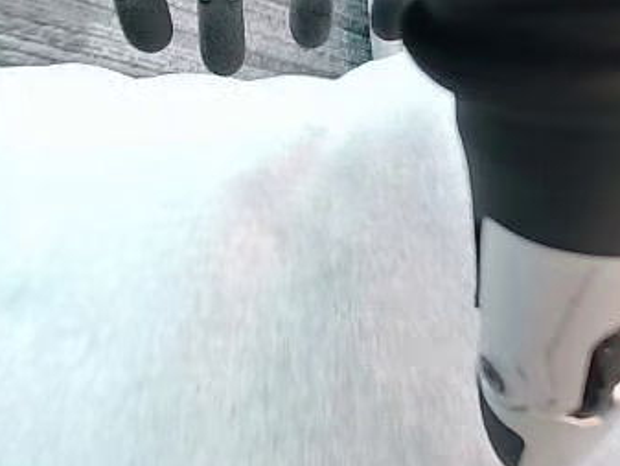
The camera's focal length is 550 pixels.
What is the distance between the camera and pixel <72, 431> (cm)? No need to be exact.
About 13 cm

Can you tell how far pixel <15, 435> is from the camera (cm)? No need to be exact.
About 13 cm

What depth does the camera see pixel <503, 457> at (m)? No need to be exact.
About 0.10 m

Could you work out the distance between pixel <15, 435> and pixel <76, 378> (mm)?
About 17 mm

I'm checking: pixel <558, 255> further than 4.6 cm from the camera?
Yes

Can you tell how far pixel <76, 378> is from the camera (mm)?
About 135 mm

